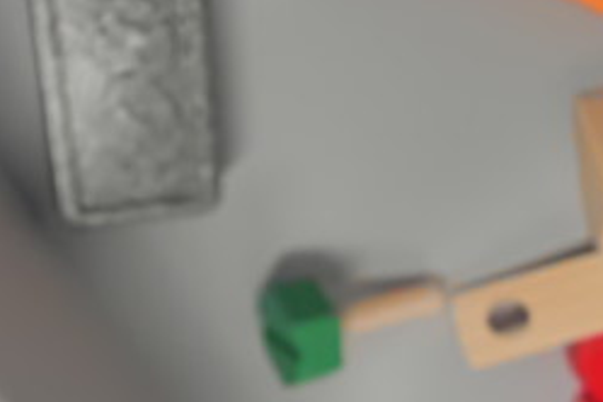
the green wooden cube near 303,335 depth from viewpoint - 15 inches.
